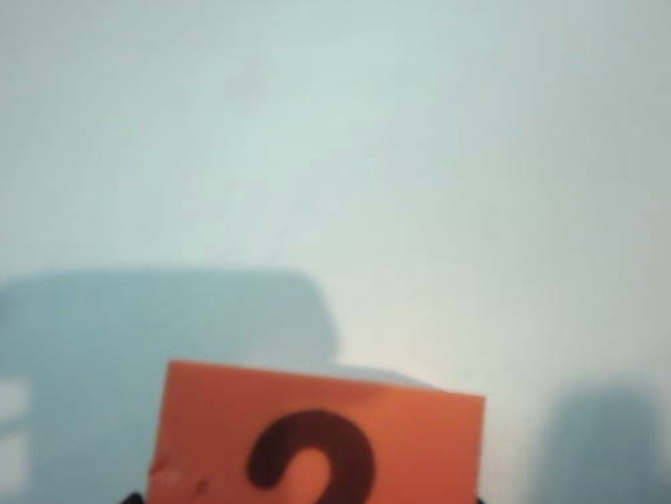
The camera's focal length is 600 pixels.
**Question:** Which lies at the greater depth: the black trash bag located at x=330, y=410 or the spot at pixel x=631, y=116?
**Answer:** Black trash bag not found

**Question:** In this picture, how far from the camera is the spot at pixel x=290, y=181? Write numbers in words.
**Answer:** Fifteen centimetres

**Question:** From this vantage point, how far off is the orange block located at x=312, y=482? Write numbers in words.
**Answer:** Nine centimetres

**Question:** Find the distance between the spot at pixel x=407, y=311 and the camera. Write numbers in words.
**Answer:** Fifteen centimetres

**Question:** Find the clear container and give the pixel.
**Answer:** Clear container not found

